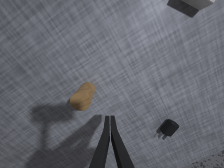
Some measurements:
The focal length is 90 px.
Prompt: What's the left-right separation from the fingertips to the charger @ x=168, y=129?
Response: Maybe 12 centimeters right.

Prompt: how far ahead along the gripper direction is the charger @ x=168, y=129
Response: Around 3 centimeters forward.

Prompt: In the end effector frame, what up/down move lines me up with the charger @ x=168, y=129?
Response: About 5 centimeters down.

